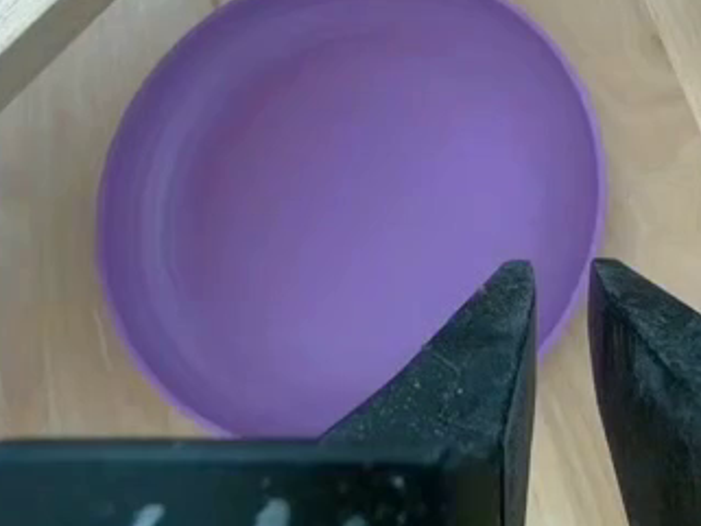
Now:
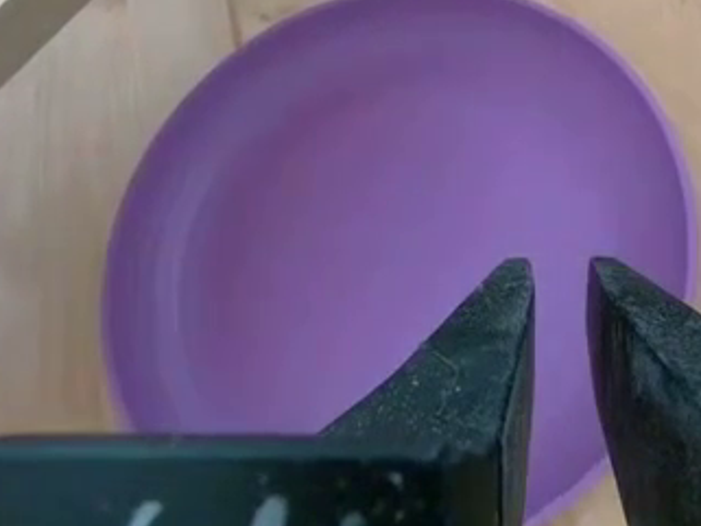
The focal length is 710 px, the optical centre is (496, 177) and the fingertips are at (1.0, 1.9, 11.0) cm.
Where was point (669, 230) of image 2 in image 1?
[585, 199]
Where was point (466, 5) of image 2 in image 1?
out of view
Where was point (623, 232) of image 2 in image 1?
[550, 204]
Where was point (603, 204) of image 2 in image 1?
[534, 174]
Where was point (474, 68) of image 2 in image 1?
[431, 43]
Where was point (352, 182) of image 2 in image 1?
[319, 140]
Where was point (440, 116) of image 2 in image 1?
[398, 85]
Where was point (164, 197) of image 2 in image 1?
[150, 146]
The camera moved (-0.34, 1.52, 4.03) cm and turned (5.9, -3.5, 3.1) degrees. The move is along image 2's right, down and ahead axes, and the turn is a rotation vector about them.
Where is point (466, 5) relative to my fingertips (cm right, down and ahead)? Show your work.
In image 1: out of view, so can't triangulate
Estimated depth ≈ 25.8 cm
Right of the camera = (x − centre x) × depth ÷ focal length = (466 − 496) × 25.8 ÷ 710 = -1.1 cm
Down from the camera = (y − centre y) × depth ÷ focal length = (5 − 177) × 25.8 ÷ 710 = -6.3 cm
From the fingertips = (right, down, depth) − fingertips = (-1.1, -6.3, 25.8) − (1.0, 1.9, 11.0) = (-2.1, -8.2, 14.8) cm
Is that point where the fingertips would close? no
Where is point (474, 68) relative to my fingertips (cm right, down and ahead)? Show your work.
In image 1: (431, 43)
Lens distortion: small
Without the rotation = (431, 43) rotated by (-5.9, 3.5, -3.1) degrees = (470, 120)
Parallax in y = 120 − 68 = 52 px
Pixels from centre = 120 − 177 = -57 px
Depth = (focal length × move down − pixels from centre × move ahead) ÷ parallax = (710 × 1.52 − (-57) × 4.03) ÷ 52 = (1079.2 − (-229.71)) ÷ 52 = 1308.91 ÷ 52 = 25.2 cm
Right of the camera = (x − centre x) × depth ÷ focal length = (474 − 496) × 25.2 ÷ 710 = -0.8 cm
Down from the camera = (y − centre y) × depth ÷ focal length = (68 − 177) × 25.2 ÷ 710 = -3.9 cm
From the fingertips = (right, down, depth) − fingertips = (-0.8, -3.9, 25.2) − (1.0, 1.9, 11.0) = (-1.8, -5.8, 14.2) cm
Is that point where the fingertips would close? no
